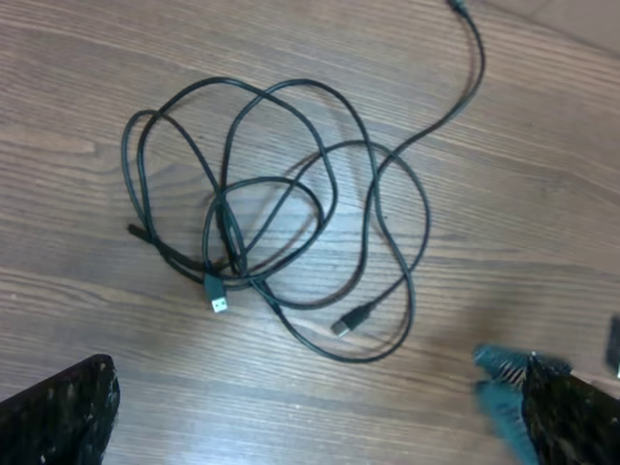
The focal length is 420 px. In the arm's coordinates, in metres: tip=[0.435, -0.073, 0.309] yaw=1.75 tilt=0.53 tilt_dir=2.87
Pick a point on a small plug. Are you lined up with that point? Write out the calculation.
Small plug: at (215, 288)
Going straight down, the gripper lands at: (243, 273)
Error right in the image ≈ -0.026 m
Error up in the image ≈ -0.011 m
Image right, in the arm's axes = (cos(yaw), sin(yaw)) = (cos(1.75), sin(1.75)) = (-0.178, 0.984)
Image up, in the arm's axes = (-sin(yaw), cos(yaw)) = (-0.984, -0.178)
Move = error right * image right + error up * image up = -0.026 * (-0.178, 0.984) + (-0.011) * (-0.984, -0.178) = (0.015, -0.024) m
New position = tip + move = (0.435, -0.073) + (0.015, -0.024) = (0.450, -0.097) m
Distance to move = sqrt(0.015^2 + (-0.024)^2) = 0.028 m
Lined up (within 0.02 m)? 0.028 >= 0.02, so no
